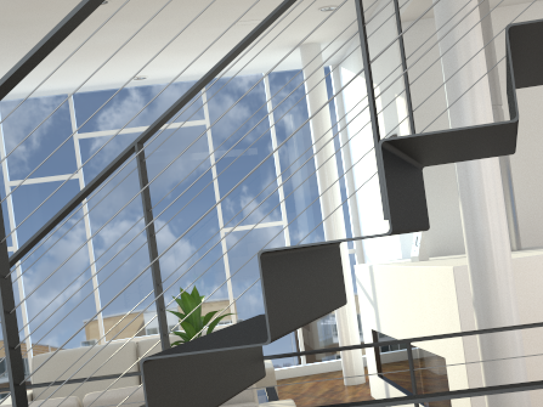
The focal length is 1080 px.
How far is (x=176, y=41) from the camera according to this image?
701cm

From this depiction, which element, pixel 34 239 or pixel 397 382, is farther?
pixel 397 382

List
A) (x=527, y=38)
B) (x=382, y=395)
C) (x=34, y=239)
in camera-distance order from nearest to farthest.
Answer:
(x=527, y=38) → (x=34, y=239) → (x=382, y=395)

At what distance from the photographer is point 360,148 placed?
7.99m

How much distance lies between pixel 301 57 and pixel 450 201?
199 centimetres

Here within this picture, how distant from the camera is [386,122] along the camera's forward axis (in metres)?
6.79

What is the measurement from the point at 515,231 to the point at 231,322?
3.69 metres

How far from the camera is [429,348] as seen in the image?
4764 mm

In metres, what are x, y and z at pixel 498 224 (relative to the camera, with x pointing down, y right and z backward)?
(0.07, 0.73, -3.42)

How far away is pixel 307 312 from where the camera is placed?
2.30 m

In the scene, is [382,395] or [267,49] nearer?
[382,395]

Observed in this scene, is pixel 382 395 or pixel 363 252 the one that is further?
pixel 363 252

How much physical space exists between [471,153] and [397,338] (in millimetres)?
3153

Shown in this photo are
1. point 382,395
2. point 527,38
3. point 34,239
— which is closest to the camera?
point 527,38

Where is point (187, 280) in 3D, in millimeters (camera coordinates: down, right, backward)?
(598, -645, -8477)

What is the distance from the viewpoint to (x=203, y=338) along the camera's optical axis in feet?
7.49

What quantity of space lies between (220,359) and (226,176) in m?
6.09

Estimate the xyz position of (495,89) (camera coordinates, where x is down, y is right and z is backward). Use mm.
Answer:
(-562, 1097, -5232)

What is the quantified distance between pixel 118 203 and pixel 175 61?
4.54 feet

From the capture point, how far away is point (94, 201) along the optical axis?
8.47m

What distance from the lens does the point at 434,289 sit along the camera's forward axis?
451 centimetres

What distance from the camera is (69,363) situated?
665cm

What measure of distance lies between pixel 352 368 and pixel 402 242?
46.1 inches
